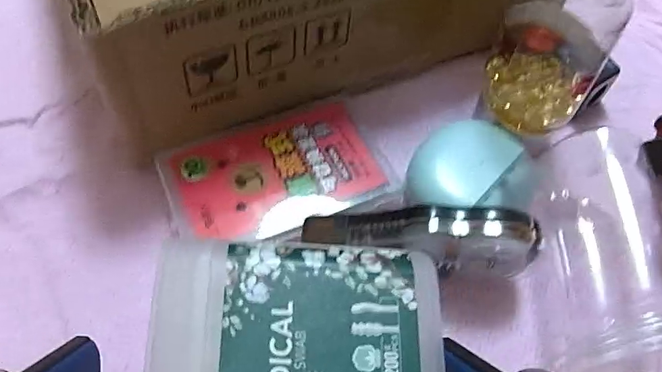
**Which should a helper touch first if told to work through the objects from left to right in this photo, the capsule jar or the card at (276, 175)?**
the card

**If this photo were rotated a quarter turn anticlockwise, which part would the capsule jar end up in, bottom or top?**
top

